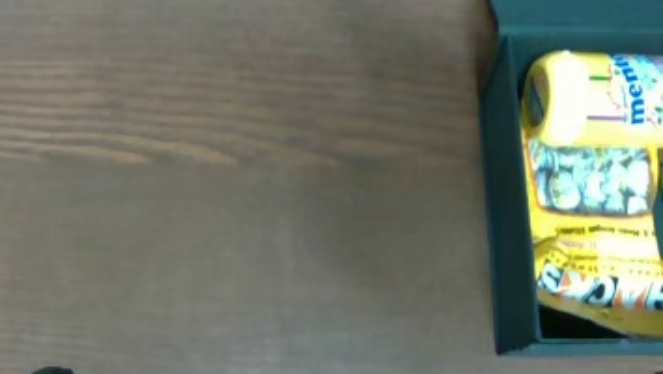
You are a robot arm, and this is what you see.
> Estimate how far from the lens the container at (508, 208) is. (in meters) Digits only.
0.351
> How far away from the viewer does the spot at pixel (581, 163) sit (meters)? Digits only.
0.371
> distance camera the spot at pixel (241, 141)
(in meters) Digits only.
0.427
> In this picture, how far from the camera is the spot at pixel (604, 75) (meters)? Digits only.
0.338
